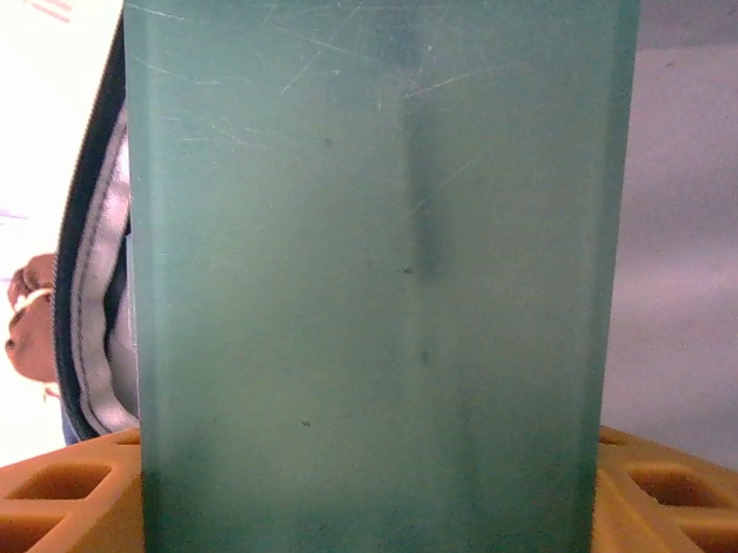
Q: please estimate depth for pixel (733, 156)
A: approximately 14 cm
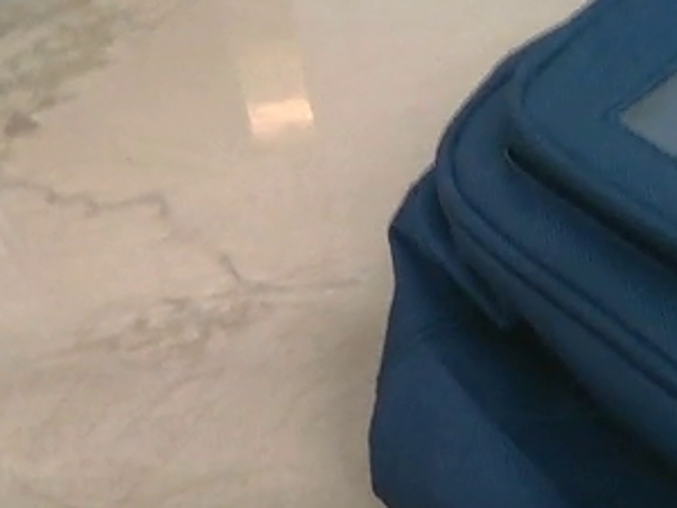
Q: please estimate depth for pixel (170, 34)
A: approximately 42 cm
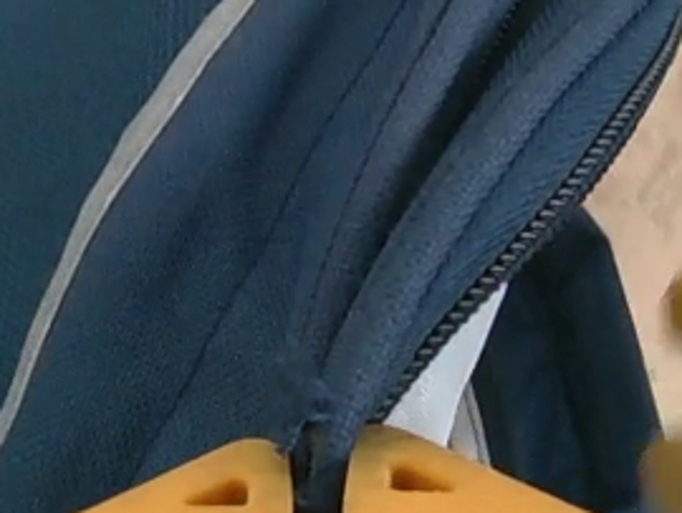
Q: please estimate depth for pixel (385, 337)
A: approximately 9 cm
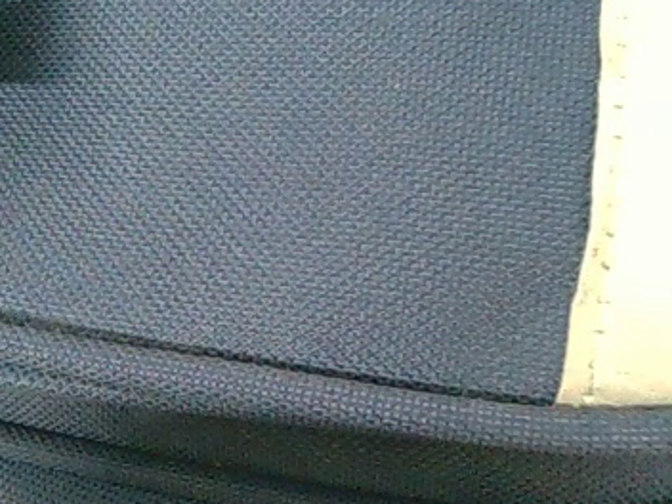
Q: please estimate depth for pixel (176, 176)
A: approximately 10 cm
